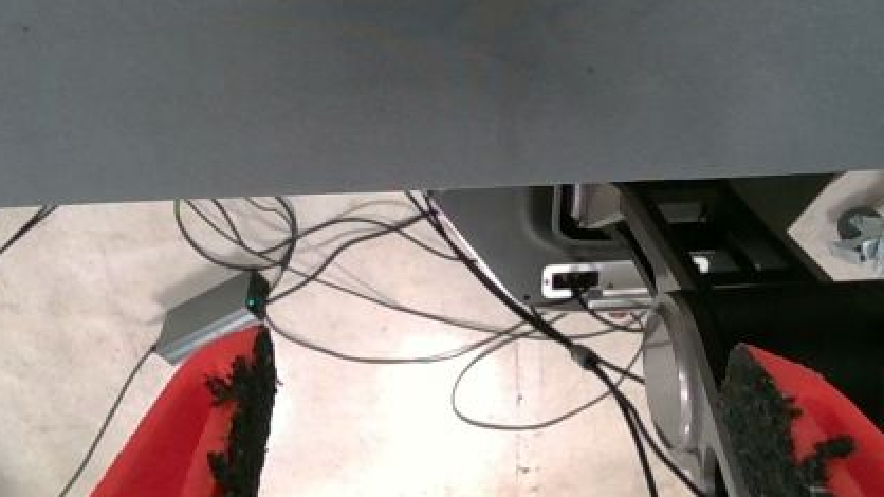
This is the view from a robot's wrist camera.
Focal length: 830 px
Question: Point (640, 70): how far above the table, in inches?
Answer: 0.0 inches.

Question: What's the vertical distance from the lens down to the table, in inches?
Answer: 8.2 inches.

